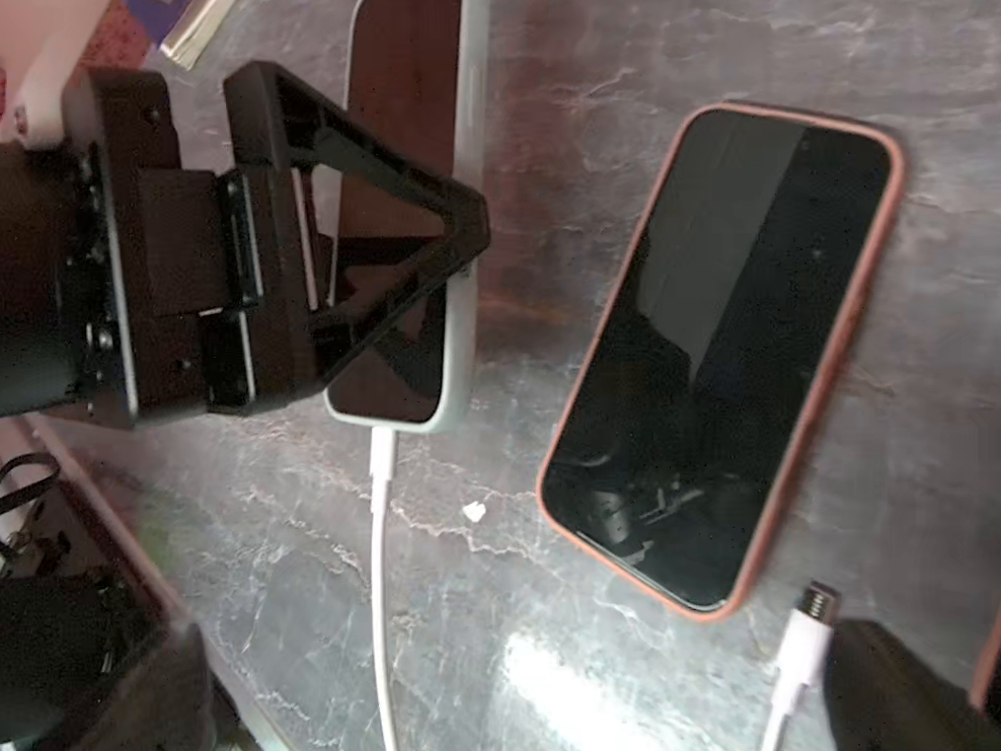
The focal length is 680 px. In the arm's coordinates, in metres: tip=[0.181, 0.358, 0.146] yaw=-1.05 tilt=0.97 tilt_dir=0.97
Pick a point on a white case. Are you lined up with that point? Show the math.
White case: pixel (473, 33)
Going straight down, the gripper lands at: (749, 618)
Error right in the picture ~ -0.044 m
Error up in the picture ~ 0.156 m
Picture right, in the arm's axes = (cos(yaw), sin(yaw)) = (cos(-1.05), sin(-1.05)) = (0.498, -0.867)
Picture up, in the arm's axes = (-sin(yaw), cos(yaw)) = (0.867, 0.498)
Move = error right * picture right + error up * picture up = -0.044 * (0.498, -0.867) + 0.156 * (0.867, 0.498) = (0.113, 0.116) m
Target = tip + move = (0.181, 0.358) + (0.113, 0.116) = (0.294, 0.474) m
Distance to move = sqrt(0.113**2 + 0.116**2) = 0.162 m
Lined up (within 0.02 m)? 0.162 >= 0.02, so no
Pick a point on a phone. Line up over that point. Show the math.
Phone: pixel (744, 283)
Going straight down, the gripper lands at: (749, 618)
Error right in the picture ~ 0.011 m
Error up in the picture ~ 0.094 m
Picture right, in the arm's axes = (cos(yaw), sin(yaw)) = (cos(-1.05), sin(-1.05)) = (0.498, -0.867)
Picture up, in the arm's axes = (-sin(yaw), cos(yaw)) = (0.867, 0.498)
Move = error right * picture right + error up * picture up = 0.011 * (0.498, -0.867) + 0.094 * (0.867, 0.498) = (0.087, 0.037) m
Target = tip + move = (0.181, 0.358) + (0.087, 0.037) = (0.268, 0.395) m
Distance to move = sqrt(0.087**2 + 0.037**2) = 0.095 m
Lined up already (within 0.02 m)? 0.095 >= 0.02, so no
